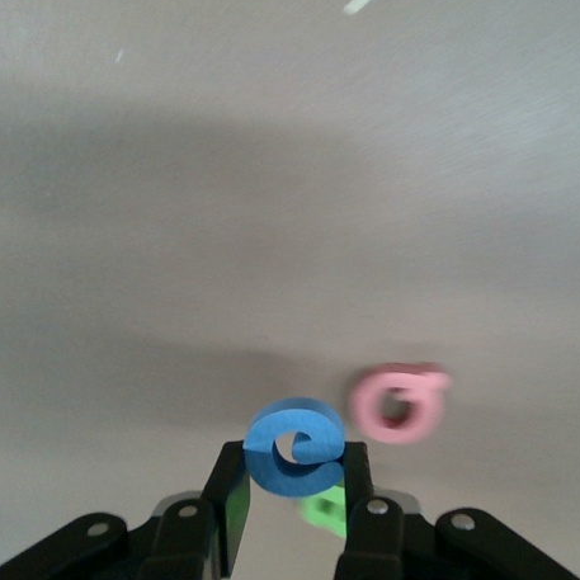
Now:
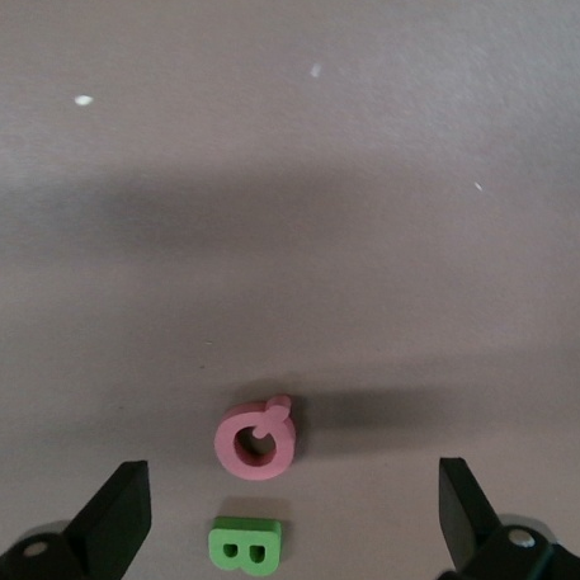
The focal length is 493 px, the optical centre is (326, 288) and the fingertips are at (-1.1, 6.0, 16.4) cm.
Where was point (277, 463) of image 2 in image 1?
[419, 431]
